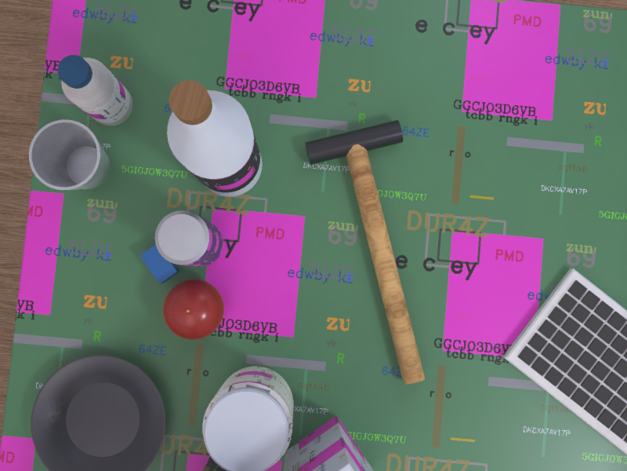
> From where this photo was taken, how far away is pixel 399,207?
32.4 in
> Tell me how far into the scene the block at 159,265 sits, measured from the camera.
31.2 in
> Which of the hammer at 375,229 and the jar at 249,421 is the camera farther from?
the hammer
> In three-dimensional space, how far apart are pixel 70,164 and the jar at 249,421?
14.7 in
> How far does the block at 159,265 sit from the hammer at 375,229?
9.7 in
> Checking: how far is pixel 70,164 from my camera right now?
32.1 in
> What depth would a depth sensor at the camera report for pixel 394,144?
32.0 in
